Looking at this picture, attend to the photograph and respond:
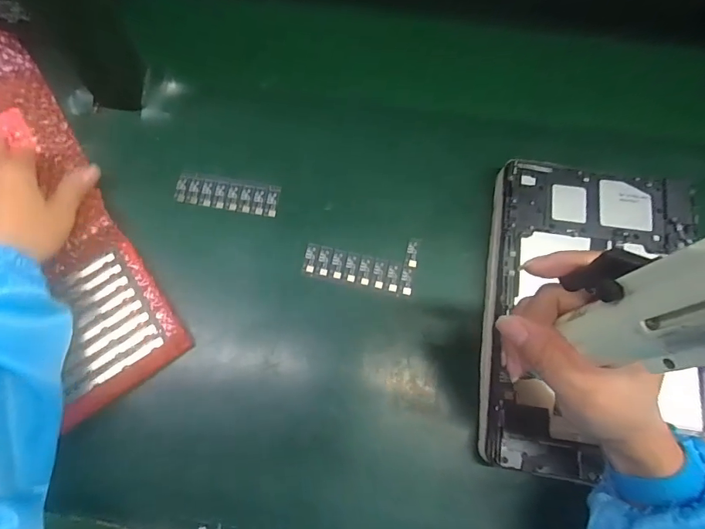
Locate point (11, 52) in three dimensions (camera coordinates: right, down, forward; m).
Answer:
(-0.334, -0.207, 0.405)

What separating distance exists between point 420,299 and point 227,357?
166mm

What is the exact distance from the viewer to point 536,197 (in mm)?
366

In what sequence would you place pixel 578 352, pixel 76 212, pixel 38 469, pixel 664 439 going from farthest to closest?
pixel 76 212, pixel 38 469, pixel 664 439, pixel 578 352

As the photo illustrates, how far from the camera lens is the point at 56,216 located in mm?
331

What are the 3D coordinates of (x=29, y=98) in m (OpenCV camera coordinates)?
(-0.308, -0.158, 0.394)

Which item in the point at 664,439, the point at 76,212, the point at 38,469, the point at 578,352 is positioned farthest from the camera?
the point at 76,212

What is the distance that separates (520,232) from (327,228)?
159mm

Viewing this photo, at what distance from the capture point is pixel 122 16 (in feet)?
1.34

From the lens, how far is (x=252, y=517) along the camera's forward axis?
1.011 feet

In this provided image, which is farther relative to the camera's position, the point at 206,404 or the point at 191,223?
the point at 191,223

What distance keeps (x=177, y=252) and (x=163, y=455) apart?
165 millimetres

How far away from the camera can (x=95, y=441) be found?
315 millimetres

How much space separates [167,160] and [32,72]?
0.17 m

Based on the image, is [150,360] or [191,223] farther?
[191,223]

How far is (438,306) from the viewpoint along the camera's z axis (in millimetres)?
360

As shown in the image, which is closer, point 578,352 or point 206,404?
point 578,352

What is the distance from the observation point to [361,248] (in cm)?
37.6

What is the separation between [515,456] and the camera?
0.30 m

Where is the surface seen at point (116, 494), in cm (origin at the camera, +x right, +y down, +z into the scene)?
(-17.9, 17.5, 30.8)

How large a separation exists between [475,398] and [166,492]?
0.816 ft

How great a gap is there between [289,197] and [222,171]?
0.227 ft

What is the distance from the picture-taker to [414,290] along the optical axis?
0.36m
